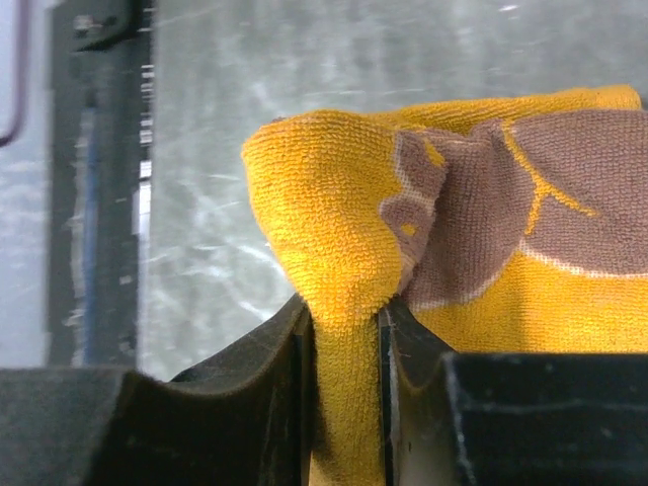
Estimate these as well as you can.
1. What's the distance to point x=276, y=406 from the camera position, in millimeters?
79
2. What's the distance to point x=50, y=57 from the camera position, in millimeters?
367
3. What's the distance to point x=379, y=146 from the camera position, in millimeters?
118
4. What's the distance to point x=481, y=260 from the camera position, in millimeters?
143
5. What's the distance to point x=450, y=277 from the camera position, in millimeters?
146
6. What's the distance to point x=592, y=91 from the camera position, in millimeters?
141
